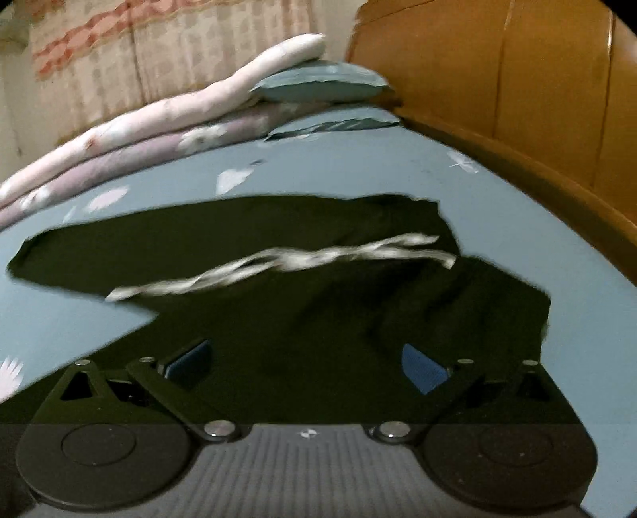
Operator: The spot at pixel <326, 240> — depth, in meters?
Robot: 0.343 m.
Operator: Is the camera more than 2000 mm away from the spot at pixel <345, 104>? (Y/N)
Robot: N.
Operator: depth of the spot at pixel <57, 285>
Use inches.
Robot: 14.0 in.
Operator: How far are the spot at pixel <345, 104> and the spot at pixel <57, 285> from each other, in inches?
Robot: 37.4 in.
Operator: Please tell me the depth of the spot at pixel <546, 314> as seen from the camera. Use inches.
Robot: 7.1 in.
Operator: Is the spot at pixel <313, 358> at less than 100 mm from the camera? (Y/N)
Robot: N.
